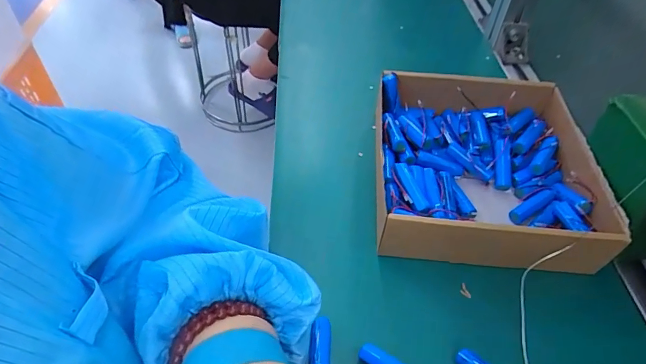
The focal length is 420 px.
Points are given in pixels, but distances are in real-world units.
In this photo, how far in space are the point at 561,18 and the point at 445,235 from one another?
492 mm

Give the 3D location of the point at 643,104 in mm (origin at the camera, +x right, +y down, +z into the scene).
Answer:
(266, -64, 351)

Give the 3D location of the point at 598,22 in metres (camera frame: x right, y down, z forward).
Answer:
(0.476, -0.276, 0.732)

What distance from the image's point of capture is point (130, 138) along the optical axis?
0.30 meters

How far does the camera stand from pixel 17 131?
214 mm

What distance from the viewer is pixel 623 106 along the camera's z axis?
1.118 feet

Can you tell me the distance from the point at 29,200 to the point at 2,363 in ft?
0.26

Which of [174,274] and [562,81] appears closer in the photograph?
[174,274]

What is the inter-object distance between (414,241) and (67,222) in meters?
0.24

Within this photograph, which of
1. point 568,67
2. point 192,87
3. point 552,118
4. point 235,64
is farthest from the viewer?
point 192,87

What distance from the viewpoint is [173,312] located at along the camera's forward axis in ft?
0.65

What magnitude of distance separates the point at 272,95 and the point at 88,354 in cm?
134.7

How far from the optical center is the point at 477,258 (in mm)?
353

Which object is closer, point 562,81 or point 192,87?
point 562,81

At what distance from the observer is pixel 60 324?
7.32 inches

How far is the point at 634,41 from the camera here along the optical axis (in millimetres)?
805

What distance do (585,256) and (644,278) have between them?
0.326 ft

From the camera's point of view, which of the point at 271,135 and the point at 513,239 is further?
the point at 271,135

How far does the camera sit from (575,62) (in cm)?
75.7

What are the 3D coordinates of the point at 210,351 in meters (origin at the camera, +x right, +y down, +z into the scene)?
(-0.055, 0.083, 0.205)

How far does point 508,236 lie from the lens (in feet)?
1.07

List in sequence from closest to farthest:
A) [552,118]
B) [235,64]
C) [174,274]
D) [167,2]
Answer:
[174,274] < [552,118] < [167,2] < [235,64]

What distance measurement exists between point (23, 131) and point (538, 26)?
627 millimetres
